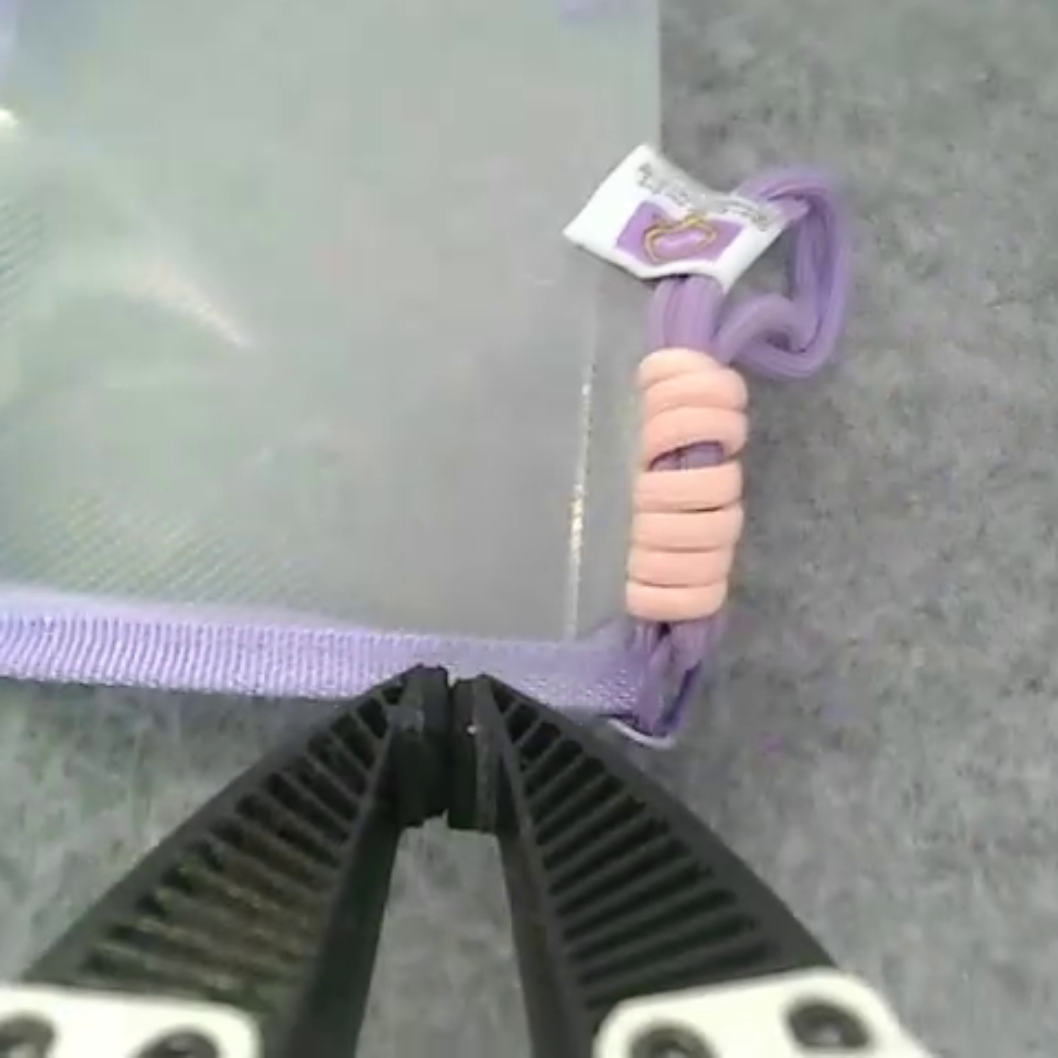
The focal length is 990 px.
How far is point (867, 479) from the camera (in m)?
0.22
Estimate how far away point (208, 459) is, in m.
0.17
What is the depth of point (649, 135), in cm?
22.1
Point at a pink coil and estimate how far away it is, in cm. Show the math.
Pixel: (688, 472)
Edges: (680, 621), (696, 352)
Span in pixels = sqrt((696 - 680)^2 + (621 - 352)^2) = 269 px
Physical span ≈ 4.8 cm
Depth = focal length * physical span / span in pixels = 990 * 4.8 / 269 = 17.7 cm
